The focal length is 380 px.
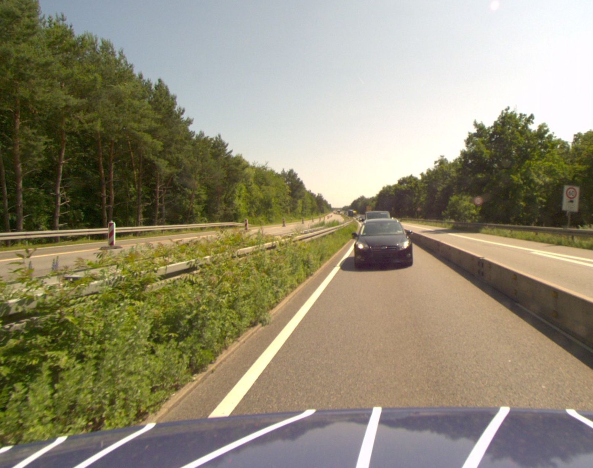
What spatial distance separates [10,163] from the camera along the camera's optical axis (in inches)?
1107

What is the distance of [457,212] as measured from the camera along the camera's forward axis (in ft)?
165

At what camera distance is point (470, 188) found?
122 ft

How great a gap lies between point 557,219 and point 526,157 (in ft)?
24.9

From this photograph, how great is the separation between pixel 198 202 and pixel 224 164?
22.4ft

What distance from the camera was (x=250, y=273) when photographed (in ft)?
20.8

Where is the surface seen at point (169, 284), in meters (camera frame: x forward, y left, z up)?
(5.49, 1.57, -0.65)

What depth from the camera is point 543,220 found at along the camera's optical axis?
3364cm

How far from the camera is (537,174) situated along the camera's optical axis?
29036mm

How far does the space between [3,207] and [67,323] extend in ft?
94.2

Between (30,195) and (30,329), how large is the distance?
30246 millimetres

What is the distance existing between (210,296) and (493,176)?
32.1m

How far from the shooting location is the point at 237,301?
5.28m

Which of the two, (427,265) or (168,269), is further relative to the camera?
(427,265)

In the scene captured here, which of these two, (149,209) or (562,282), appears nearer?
(562,282)

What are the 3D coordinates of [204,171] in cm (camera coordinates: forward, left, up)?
(4768, 1008, 742)

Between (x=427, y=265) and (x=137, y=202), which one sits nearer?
(x=427, y=265)

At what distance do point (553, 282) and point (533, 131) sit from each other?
29417 mm

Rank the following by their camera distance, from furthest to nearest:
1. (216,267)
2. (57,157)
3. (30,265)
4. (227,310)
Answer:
(57,157) > (30,265) > (216,267) > (227,310)

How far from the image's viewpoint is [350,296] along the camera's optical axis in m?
7.92

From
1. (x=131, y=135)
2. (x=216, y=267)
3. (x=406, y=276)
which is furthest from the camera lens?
(x=131, y=135)

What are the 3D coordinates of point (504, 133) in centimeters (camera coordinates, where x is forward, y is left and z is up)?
(3282, -2014, 978)

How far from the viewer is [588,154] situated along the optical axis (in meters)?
32.1
